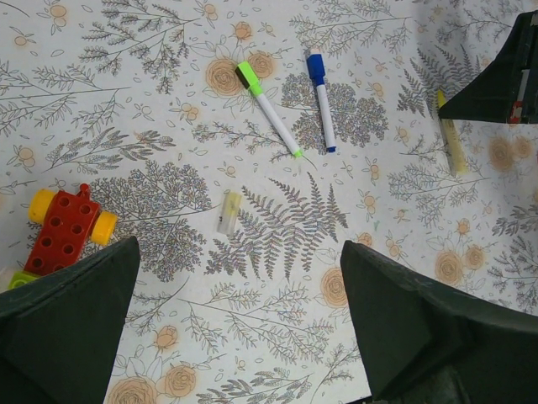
<question>Figure out whether the yellowish pen seen at x=456, y=157 lies left or right of the hand.
1: left
2: right</question>
<answer>2</answer>
<question>sideways move needed to align with the blue cap seen at x=315, y=66?
1: left: 76 millimetres
2: right: 76 millimetres</question>
<answer>2</answer>
<question>Tell me the along-axis distance from the gripper's tips to the yellowish pen seen at x=456, y=157.
1: 240 millimetres
2: 474 millimetres</question>
<answer>1</answer>
<question>How far from the camera would you say the blue cap seen at x=315, y=66 is?
1: 191 millimetres
2: 376 millimetres</question>
<answer>2</answer>
<question>my fingertips and the green cap seen at x=244, y=71: how far apart?
1: 249 millimetres
2: 473 millimetres
3: 1713 millimetres
4: 900 millimetres</question>
<answer>1</answer>
